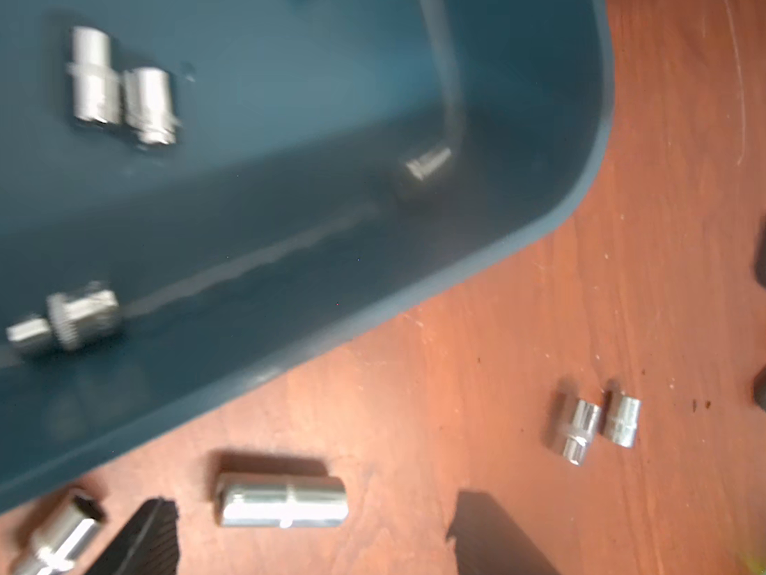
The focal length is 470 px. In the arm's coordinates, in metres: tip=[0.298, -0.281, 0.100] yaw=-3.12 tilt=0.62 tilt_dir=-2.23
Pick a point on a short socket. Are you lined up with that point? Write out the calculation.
Short socket: pixel (77, 518)
Where the gripper would land if lowered straight down: (229, 388)
Gap right in the picture ≈ -0.049 m
Gap up in the picture ≈ -0.028 m
Picture right, in the arm's axes = (cos(yaw), sin(yaw)) = (cos(-3.12), sin(-3.12)) = (-1.000, -0.022)
Picture up, in the arm's axes = (-sin(yaw), cos(yaw)) = (0.022, -1.000)
Move = gap right × picture right + gap up × picture up = -0.049 × (-1.000, -0.022) + (-0.028) × (0.022, -1.000) = (0.048, 0.029) m
Goal = tip + move = (0.298, -0.281) + (0.048, 0.029) = (0.346, -0.252) m
Length of the move = √(0.048² + 0.029²) = 0.056 m
Lined up (within 0.02 m)? 0.056 ≥ 0.02, so no
